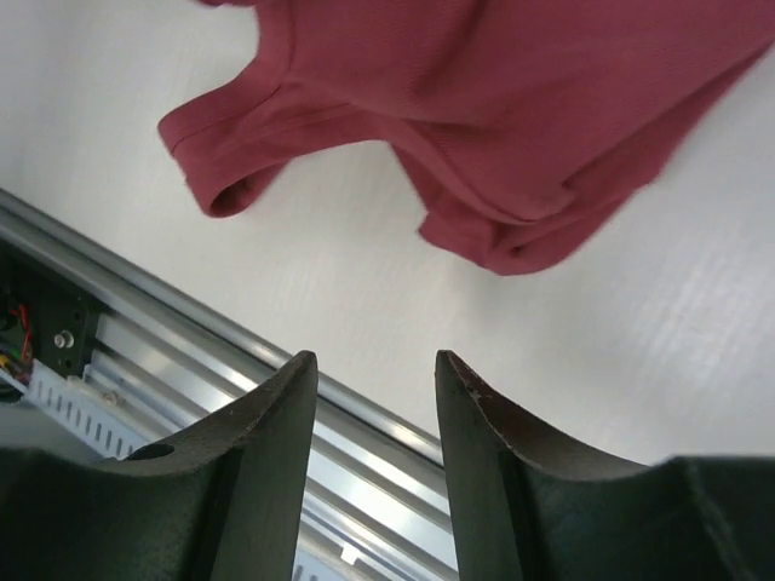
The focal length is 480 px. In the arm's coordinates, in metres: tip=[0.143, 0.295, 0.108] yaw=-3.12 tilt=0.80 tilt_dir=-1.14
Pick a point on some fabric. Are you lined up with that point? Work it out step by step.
Fabric: at (526, 114)
Where the gripper would land if lowered straight down: (452, 307)
Error right in the image: about 0.035 m
Error up in the image: about 0.086 m
Image right, in the arm's axes = (cos(yaw), sin(yaw)) = (cos(-3.12), sin(-3.12)) = (-1.000, -0.022)
Image up, in the arm's axes = (-sin(yaw), cos(yaw)) = (0.022, -1.000)
Move = error right * image right + error up * image up = 0.035 * (-1.000, -0.022) + 0.086 * (0.022, -1.000) = (-0.033, -0.087) m
Goal = tip + move = (0.143, 0.295) + (-0.033, -0.087) = (0.110, 0.208) m
Length of the move = sqrt((-0.033)^2 + (-0.087)^2) = 0.093 m
Lined up (within 0.02 m)? 0.093 >= 0.02, so no
